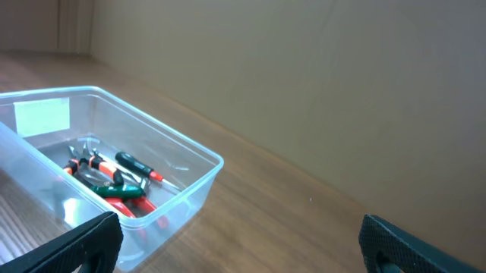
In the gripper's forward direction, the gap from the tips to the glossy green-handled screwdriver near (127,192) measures 221 millimeters.
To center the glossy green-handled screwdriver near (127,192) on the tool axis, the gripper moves 169 millimeters to the left and 155 millimeters down.
